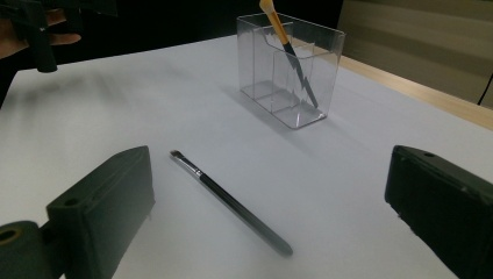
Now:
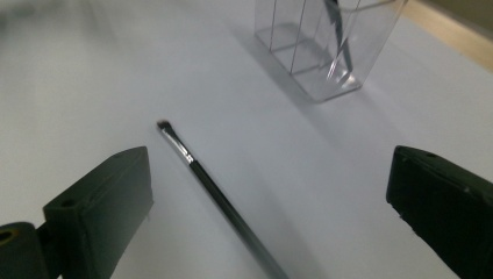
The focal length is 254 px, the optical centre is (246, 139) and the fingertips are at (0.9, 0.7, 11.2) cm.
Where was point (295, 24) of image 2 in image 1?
[270, 81]
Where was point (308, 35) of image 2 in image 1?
[281, 87]
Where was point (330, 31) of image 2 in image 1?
[295, 77]
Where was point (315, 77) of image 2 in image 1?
[290, 113]
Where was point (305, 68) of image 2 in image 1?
[281, 108]
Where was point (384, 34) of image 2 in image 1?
[333, 76]
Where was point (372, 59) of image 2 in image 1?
[330, 96]
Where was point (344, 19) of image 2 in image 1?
[302, 64]
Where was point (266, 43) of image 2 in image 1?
[250, 95]
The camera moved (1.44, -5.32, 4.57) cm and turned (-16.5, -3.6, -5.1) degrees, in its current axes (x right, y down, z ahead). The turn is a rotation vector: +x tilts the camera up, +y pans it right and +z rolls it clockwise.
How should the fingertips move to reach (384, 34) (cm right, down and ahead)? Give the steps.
Same point in image 1: (333, 76)
Lens distortion: small
With the camera's turn undone = (333, 76) rotated by (16.5, 3.6, 5.1) degrees = (373, -3)
Shift in y = -3 - 34 = -37 px
Pixels from centre = -3 - 139 = -142 px
Depth = (focal length * move down - pixels from centre * move ahead) / shift = (254 * (-5.32) - (-142) * 4.57) / (-37) = (-1351.28 - (-648.94)) / (-37) = -702.34 / (-37) = 19.0 cm
Right of the camera ~ 10.5 cm
Down from the camera ~ -7.9 cm
From the fingertips = (right, down, depth) - fingertips = (10.5, -7.9, 19.0) - (0.9, 0.7, 11.2) = (9.6, -8.6, 7.8) cm
Would closing now pinch that exact spot? no
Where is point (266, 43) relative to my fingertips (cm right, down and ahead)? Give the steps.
Same point in image 1: (250, 95)
Lens distortion: small
With the camera's turn undone = (250, 95) rotated by (16.5, 3.6, 5.1) degrees = (275, 14)
Shift in y = 14 - 43 = -29 px
Pixels from centre = 14 - 139 = -125 px
Depth = (focal length * move down - pixels from centre * move ahead) / shift = (254 * (-5.32) - (-125) * 4.57) / (-29) = (-1351.28 - (-571.25)) / (-29) = -780.03 / (-29) = 26.9 cm
Right of the camera = (x - centre x) * depth / focal length = (266 - 246) * 26.9 / 254 = 2.1 cm
Down from the camera = (y - centre y) * depth / focal length = (43 - 139) * 26.9 / 254 = -10.2 cm
From the fingertips = (right, down, depth) - fingertips = (2.1, -10.2, 26.9) - (0.9, 0.7, 11.2) = (1.2, -10.9, 15.7) cm
Would closing now pinch that exact spot? no
